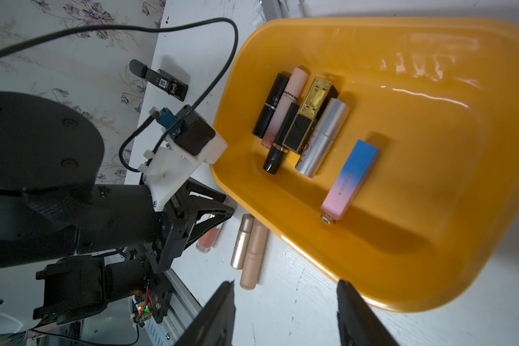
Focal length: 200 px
Figure out the distance from the fingertips to the orange storage box at pixel column 452, row 90. (Unit: meters)
=> 0.185 metres.
